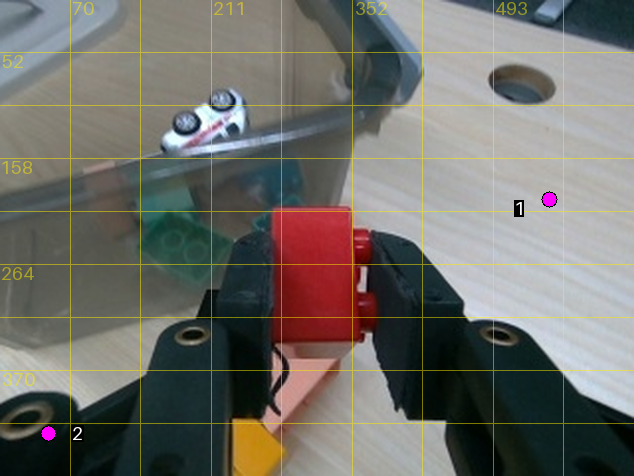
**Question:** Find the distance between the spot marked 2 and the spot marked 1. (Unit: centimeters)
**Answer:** 30.3 cm

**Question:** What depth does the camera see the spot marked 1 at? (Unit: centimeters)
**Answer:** 28.8 cm

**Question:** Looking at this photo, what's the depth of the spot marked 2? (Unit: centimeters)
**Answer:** 5.1 cm

